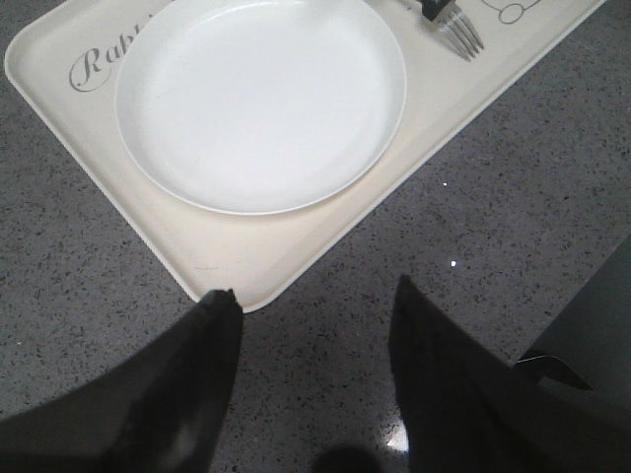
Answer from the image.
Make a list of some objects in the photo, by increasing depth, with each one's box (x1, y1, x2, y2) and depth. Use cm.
white plate: [115, 0, 406, 215]; 32.2 cm
fork: [418, 0, 484, 61]; 32.6 cm
beige tray: [5, 0, 604, 311]; 34.6 cm

